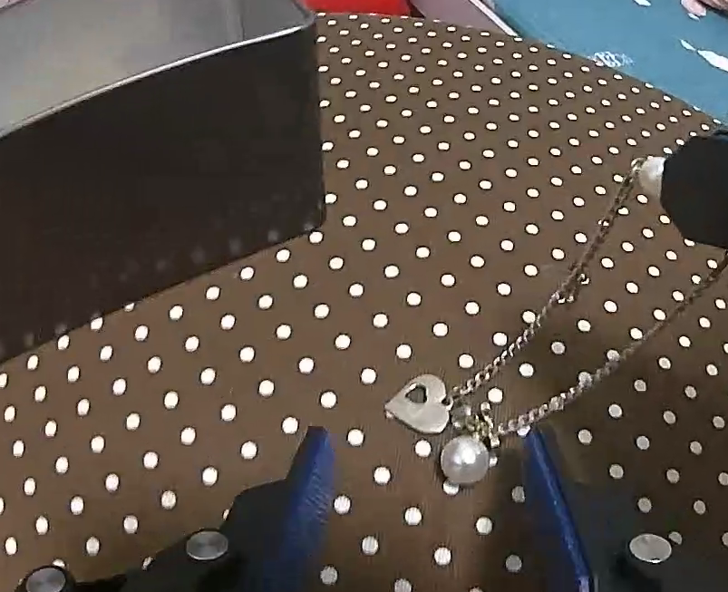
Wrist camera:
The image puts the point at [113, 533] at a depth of 0.12 m.
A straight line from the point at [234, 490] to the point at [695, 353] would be 0.13 m long.
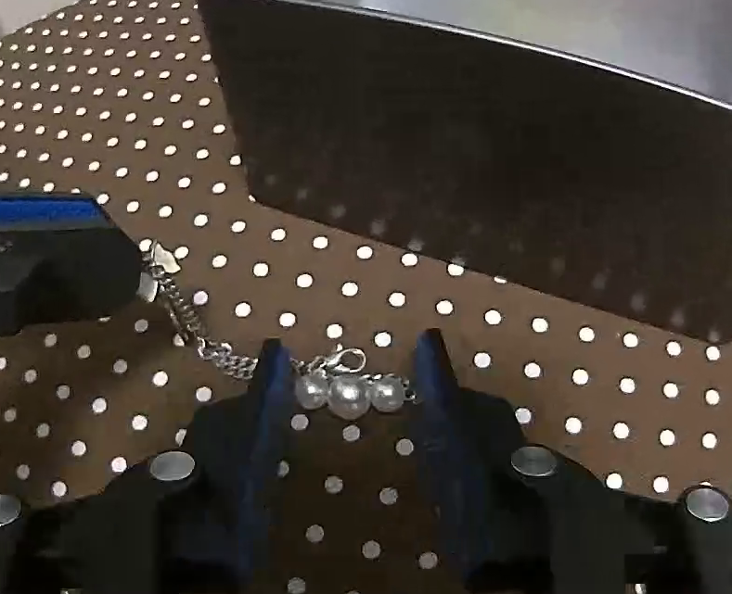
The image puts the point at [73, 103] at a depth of 0.19 m.
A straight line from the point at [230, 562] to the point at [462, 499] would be 0.03 m long.
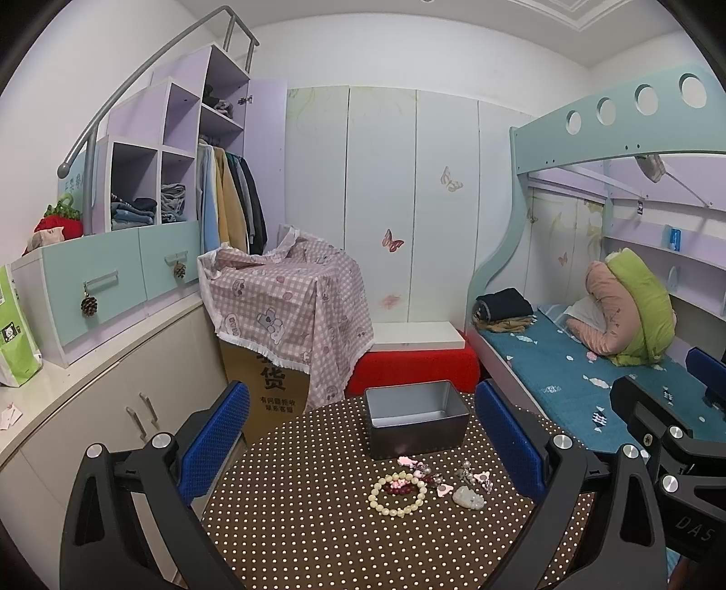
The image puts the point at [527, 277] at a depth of 1.65 m.
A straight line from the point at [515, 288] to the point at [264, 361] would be 1.57 m long.
